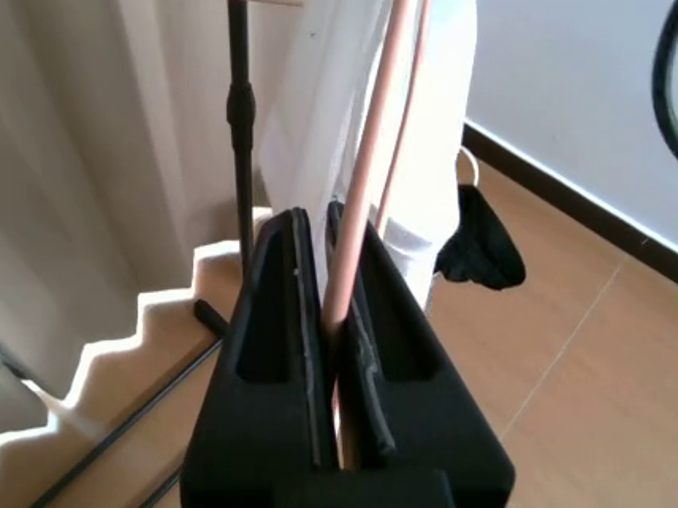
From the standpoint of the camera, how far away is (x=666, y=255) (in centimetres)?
145.0

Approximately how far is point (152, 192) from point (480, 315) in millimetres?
873

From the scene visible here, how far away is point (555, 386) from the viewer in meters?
1.279

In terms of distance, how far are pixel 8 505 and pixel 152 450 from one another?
0.994ft

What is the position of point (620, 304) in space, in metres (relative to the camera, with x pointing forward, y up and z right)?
(1.425, -0.130, 0.720)

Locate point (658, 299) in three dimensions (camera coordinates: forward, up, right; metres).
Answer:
(1.447, -0.119, 0.825)

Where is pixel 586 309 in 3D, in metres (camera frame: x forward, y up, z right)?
(1.409, -0.141, 0.631)

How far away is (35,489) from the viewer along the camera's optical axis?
99.9 cm

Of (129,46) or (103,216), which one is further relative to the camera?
(103,216)

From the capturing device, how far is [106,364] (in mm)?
1166

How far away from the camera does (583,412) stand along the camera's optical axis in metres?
1.249

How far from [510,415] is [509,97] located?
0.835 m

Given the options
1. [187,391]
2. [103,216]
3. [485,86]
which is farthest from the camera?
[485,86]

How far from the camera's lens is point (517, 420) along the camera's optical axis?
48.09 inches

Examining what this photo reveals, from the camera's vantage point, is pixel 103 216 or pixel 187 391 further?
pixel 187 391

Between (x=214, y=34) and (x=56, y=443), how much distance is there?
2.985 feet

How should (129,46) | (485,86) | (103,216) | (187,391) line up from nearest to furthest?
(129,46) < (103,216) < (187,391) < (485,86)

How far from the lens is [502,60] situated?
1.409 meters

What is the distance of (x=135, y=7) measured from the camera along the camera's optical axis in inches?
25.74

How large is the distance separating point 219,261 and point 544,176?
948 mm

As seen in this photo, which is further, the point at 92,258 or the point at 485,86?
the point at 485,86

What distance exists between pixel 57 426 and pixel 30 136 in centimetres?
71.6

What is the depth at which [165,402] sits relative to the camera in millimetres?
1145
